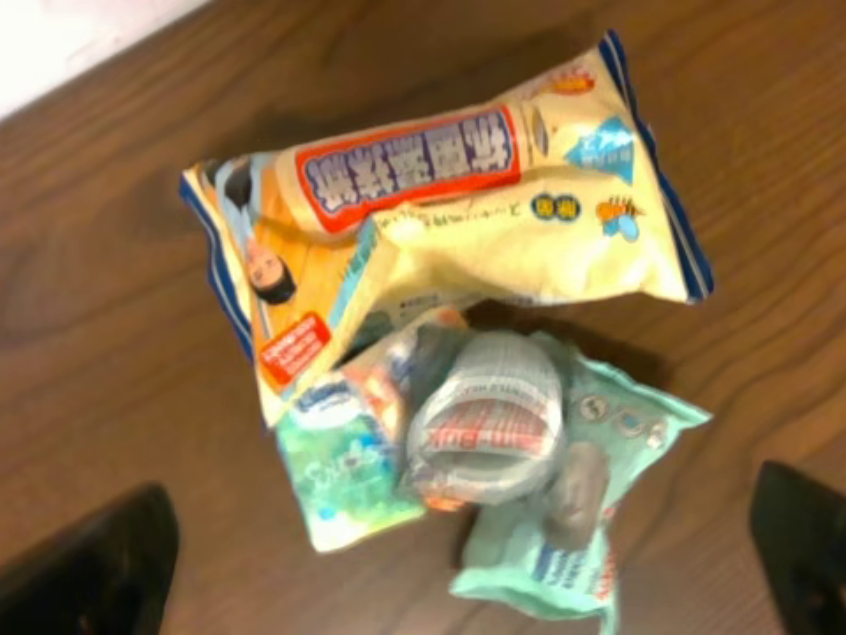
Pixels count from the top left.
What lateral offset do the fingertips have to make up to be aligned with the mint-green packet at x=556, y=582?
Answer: About 0.043 metres right, I think.
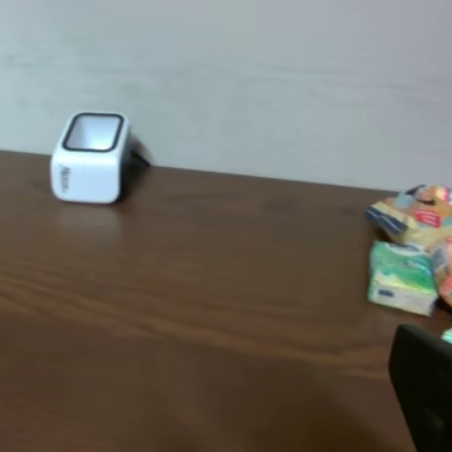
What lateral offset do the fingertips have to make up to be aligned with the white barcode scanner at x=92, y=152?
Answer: About 0.100 metres left, I think.
